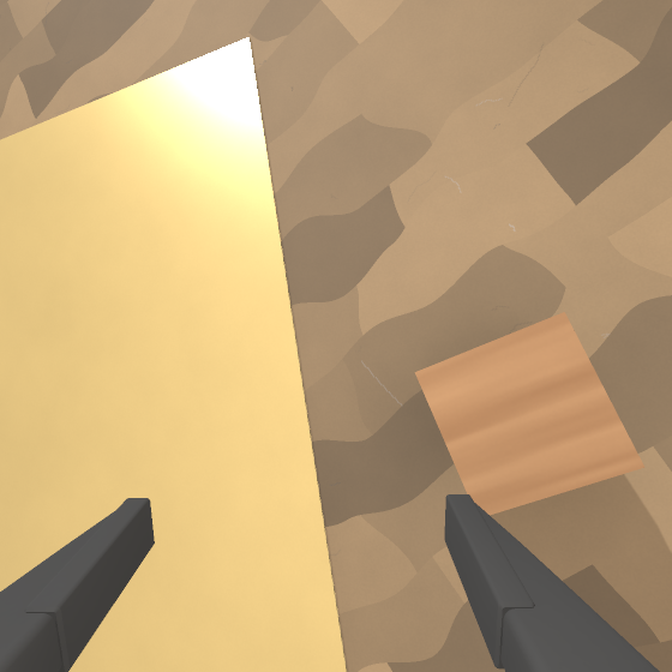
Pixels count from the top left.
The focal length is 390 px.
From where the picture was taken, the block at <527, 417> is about 100 mm away.
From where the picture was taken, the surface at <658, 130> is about 133 mm away.
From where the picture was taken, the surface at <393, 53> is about 160 mm away.
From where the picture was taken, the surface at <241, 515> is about 161 mm away.
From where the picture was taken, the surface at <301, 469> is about 156 mm away.
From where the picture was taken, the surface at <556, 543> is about 132 mm away.
